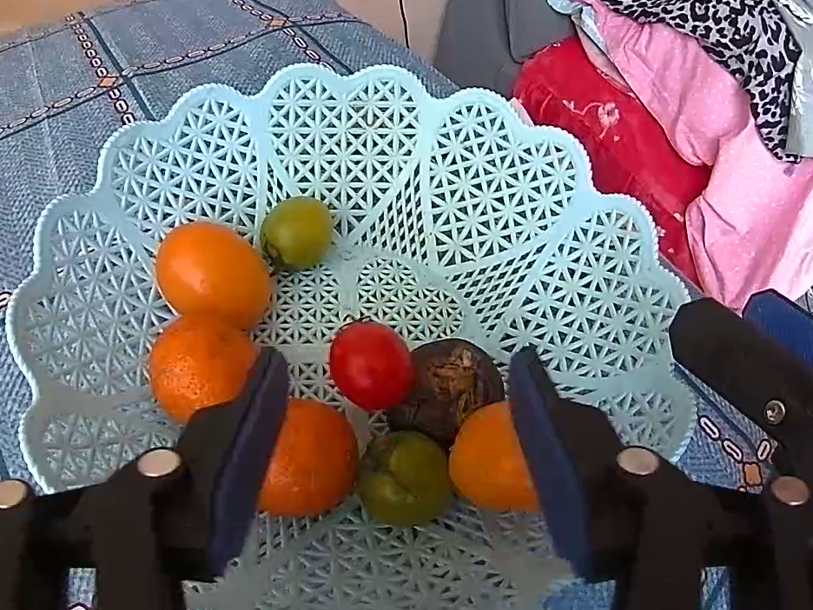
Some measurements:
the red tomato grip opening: 23 mm
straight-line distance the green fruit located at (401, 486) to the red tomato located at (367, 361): 37 mm
